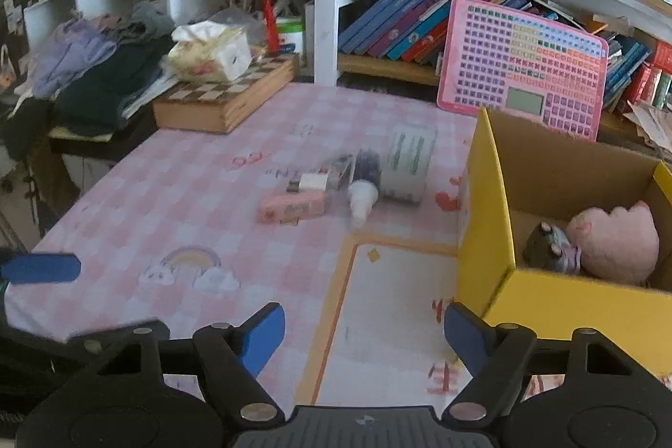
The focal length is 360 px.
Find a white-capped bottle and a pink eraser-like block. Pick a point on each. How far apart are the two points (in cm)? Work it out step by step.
White-capped bottle: at (363, 187), depth ≈ 36.6 cm
Pink eraser-like block: at (292, 207), depth ≈ 35.7 cm
Difference in the image plane ≈ 7.5 cm
Depth difference = 36.6 − 35.7 = 0.9 cm
Straight-line distance = √(difference in the image plane² + depth difference²) = √(7.5² + 0.9²) = 7.6 cm
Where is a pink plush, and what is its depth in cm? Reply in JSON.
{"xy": [611, 240], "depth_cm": 29.2}
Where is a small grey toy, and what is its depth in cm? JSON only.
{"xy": [547, 247], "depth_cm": 29.9}
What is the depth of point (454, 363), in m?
0.26
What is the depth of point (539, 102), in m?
0.56
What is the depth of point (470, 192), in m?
0.33
